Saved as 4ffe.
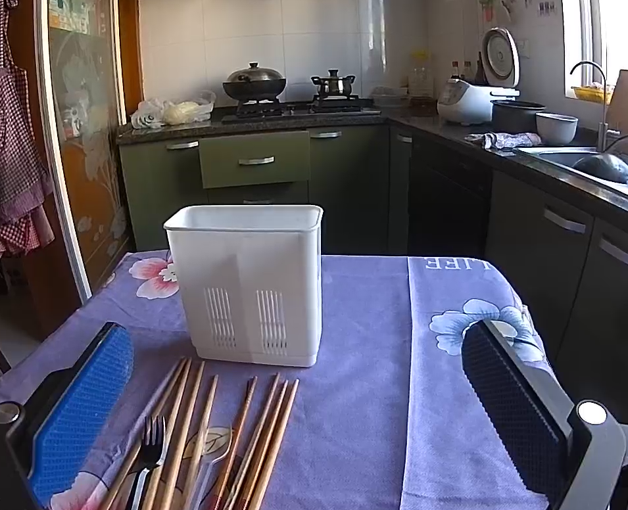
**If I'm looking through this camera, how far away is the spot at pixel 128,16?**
Close to 174 centimeters.

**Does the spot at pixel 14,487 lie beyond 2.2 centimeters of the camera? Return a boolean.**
true

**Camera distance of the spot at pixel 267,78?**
Close to 181 centimeters.

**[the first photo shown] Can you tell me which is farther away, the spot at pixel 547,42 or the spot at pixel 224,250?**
The spot at pixel 547,42.

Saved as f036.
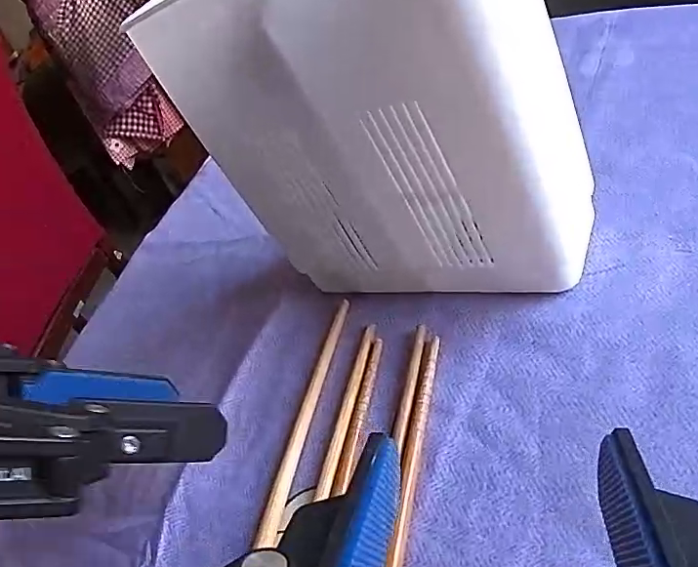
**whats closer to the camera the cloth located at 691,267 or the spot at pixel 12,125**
The cloth located at 691,267, by the look of it.

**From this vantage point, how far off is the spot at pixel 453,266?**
Its depth is about 24 centimeters.

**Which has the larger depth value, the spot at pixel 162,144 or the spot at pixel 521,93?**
Looks like the spot at pixel 162,144.

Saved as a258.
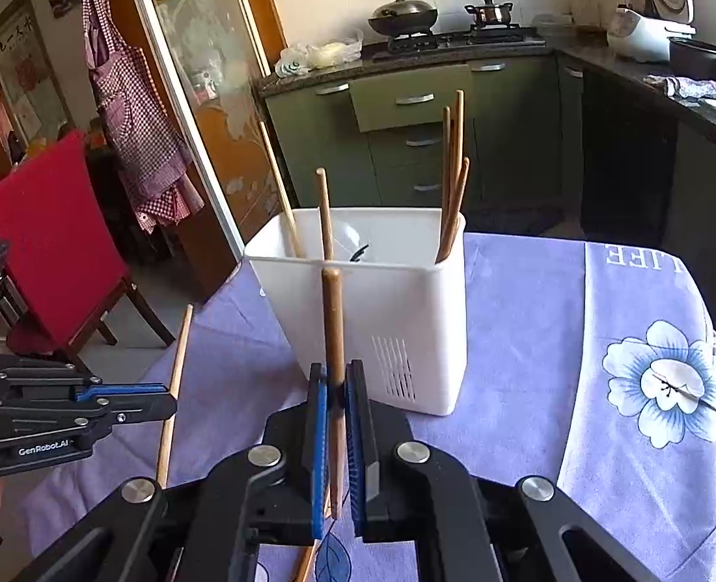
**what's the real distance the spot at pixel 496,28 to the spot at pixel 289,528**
It's about 200 centimeters.

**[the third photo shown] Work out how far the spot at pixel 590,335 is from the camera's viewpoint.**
Looks like 33 centimeters.

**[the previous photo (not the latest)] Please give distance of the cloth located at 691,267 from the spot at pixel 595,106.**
Around 14 centimeters, point to point.

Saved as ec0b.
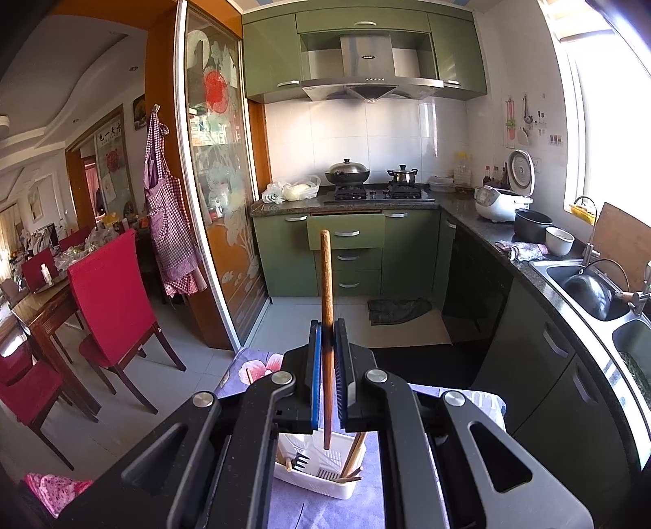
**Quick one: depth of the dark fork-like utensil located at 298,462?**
That's 24 centimeters.

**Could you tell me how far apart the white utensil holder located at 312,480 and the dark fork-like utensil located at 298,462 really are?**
roughly 3 centimeters

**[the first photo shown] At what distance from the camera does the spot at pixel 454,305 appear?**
I'd estimate 50 centimeters.

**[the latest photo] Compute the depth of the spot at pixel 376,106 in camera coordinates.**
Roughly 170 centimeters from the viewpoint.

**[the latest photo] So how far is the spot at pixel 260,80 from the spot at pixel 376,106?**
About 94 centimeters apart.

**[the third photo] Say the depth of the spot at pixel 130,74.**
Its depth is about 99 centimeters.

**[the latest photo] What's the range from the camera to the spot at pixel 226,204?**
I'd say 138 centimeters.

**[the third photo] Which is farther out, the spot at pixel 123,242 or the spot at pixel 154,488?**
That's the spot at pixel 123,242.

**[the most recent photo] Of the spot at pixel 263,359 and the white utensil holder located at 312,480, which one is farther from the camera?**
The spot at pixel 263,359 is the more distant one.

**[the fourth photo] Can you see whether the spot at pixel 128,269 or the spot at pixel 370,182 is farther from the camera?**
The spot at pixel 370,182 is the farther one.

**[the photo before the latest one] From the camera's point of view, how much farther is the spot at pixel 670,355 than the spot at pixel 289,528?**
Approximately 21 centimeters.

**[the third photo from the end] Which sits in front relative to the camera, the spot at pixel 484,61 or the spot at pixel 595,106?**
The spot at pixel 484,61 is the nearer one.

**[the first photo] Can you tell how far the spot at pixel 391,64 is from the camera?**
Around 223 centimeters.

